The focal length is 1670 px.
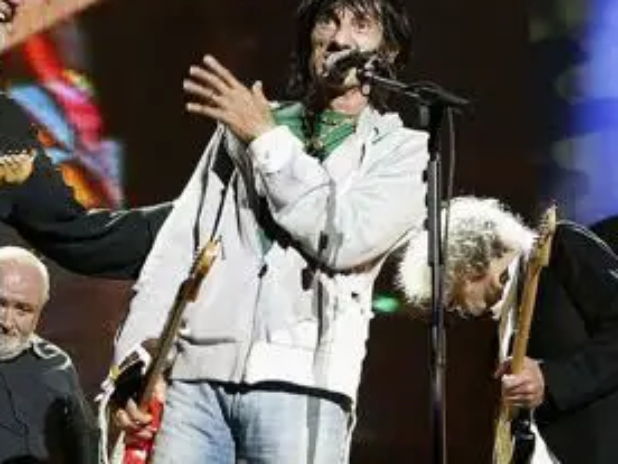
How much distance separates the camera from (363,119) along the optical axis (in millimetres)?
3683

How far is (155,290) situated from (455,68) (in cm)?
314

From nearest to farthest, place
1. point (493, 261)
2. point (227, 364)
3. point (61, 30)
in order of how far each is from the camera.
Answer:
point (227, 364) → point (493, 261) → point (61, 30)

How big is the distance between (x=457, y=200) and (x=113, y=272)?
146cm

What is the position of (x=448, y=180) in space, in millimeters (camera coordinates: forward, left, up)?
(3620, -305, 112)

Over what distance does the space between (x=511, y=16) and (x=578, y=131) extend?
1.75 feet

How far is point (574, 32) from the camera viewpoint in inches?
266

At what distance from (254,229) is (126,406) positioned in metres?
0.46

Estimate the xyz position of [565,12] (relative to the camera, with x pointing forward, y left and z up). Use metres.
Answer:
(6.74, -1.05, 0.90)

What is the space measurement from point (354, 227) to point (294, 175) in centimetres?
20

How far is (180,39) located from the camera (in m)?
6.25

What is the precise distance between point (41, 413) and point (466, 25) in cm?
222

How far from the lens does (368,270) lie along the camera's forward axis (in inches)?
142

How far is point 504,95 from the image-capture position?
21.5ft

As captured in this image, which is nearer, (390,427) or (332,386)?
(332,386)

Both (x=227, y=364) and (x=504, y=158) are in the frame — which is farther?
(x=504, y=158)

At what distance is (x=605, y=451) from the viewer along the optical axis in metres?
4.29

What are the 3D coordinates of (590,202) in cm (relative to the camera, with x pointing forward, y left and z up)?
(665, -113, 12)

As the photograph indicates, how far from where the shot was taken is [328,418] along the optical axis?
11.3 ft

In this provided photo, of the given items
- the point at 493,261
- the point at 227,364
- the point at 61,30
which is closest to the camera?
the point at 227,364

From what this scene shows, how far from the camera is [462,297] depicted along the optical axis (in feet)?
15.3

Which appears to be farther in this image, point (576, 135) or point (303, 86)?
point (576, 135)

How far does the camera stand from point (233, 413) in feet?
11.2
